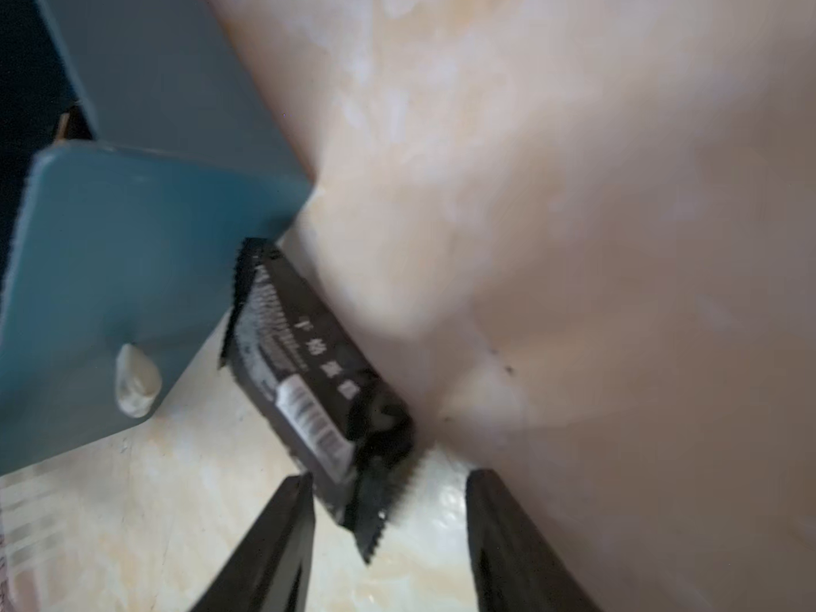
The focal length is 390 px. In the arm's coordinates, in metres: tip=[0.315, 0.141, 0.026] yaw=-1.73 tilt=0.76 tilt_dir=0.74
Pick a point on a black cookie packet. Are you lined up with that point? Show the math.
Black cookie packet: pixel (337, 415)
Spot straight below the gripper: (426, 474)
Error right in the image: about -0.016 m
Error up in the image: about 0.017 m
Image right, in the arm's axes = (cos(yaw), sin(yaw)) = (cos(-1.73), sin(-1.73)) = (-0.159, -0.987)
Image up, in the arm's axes = (-sin(yaw), cos(yaw)) = (0.987, -0.159)
Move = error right * image right + error up * image up = -0.016 * (-0.159, -0.987) + 0.017 * (0.987, -0.159) = (0.019, 0.013) m
Target = tip + move = (0.315, 0.141) + (0.019, 0.013) = (0.334, 0.154) m
Length of the move = sqrt(0.019^2 + 0.013^2) = 0.023 m
Lined up (within 0.02 m)? 0.023 >= 0.02, so no
